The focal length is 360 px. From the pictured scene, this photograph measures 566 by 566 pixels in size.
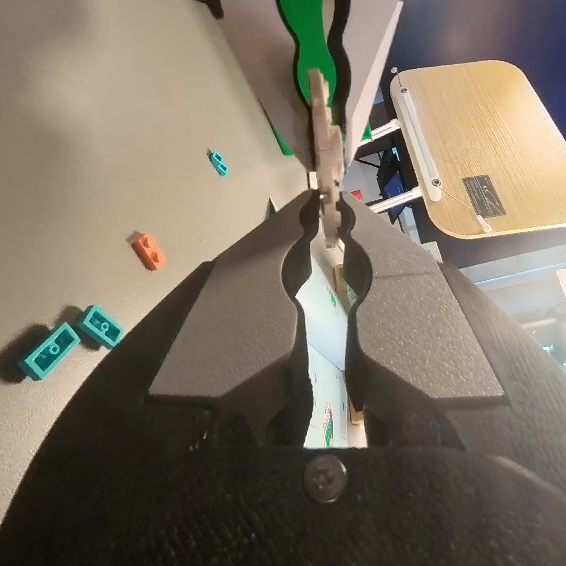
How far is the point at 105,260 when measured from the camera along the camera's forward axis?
0.154 meters

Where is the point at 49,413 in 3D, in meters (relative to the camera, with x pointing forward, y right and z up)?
(0.127, -0.068, -0.037)

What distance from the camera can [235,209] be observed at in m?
0.266

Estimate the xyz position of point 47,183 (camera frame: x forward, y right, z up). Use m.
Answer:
(0.137, -0.082, 0.037)

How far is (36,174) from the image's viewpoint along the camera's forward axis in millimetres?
134

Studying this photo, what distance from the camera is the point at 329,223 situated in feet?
0.386

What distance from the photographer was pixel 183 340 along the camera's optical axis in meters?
0.081

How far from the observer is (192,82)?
0.804ft

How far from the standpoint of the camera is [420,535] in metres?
0.049

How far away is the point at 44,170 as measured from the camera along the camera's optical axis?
5.37 inches

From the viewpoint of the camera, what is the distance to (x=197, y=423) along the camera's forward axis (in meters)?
0.068

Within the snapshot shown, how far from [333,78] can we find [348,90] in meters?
0.247

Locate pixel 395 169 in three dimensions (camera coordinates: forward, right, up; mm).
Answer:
(1590, 529, 539)

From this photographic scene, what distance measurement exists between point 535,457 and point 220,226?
0.693ft

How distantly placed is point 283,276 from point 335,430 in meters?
0.299

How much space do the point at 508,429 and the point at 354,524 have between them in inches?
1.17
